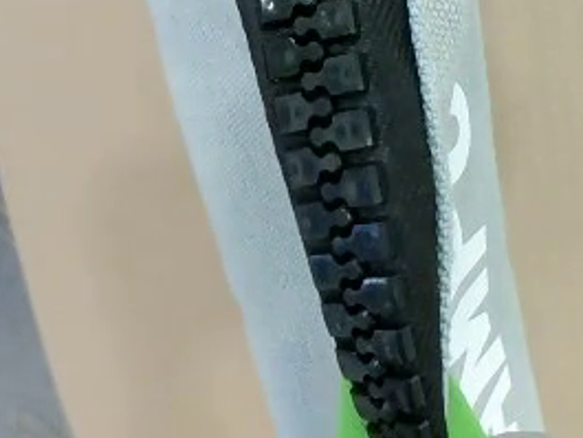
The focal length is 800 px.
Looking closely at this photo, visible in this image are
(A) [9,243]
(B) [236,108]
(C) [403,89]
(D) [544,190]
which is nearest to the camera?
(C) [403,89]

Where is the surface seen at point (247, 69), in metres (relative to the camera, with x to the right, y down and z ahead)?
(-0.009, -0.029, 0.152)

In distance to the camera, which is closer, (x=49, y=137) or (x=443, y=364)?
(x=443, y=364)

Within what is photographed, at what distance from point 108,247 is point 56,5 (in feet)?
0.56

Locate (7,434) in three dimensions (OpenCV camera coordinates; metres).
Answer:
(-0.631, 0.474, 1.652)

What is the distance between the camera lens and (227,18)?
150 millimetres

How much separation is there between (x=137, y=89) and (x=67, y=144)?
2.52 inches

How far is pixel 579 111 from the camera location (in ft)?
1.63

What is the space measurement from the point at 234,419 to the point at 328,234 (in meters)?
0.49

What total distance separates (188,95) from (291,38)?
0.06 metres

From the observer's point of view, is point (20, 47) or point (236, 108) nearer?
point (236, 108)

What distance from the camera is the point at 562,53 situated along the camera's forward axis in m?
0.49

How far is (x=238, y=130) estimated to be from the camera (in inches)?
6.36

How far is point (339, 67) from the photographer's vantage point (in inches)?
4.18

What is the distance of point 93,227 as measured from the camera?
54.9cm

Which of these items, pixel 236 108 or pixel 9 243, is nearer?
pixel 236 108

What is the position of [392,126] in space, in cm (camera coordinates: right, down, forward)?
(1.4, -1.3, 10.8)

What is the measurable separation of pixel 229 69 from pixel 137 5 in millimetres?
375

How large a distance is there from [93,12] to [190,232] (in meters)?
0.16

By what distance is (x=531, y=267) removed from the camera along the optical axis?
0.53 m

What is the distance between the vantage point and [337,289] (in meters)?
0.12

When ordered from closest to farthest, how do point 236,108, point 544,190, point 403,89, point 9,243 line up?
point 403,89, point 236,108, point 544,190, point 9,243

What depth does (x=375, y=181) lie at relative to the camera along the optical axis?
10.8 cm
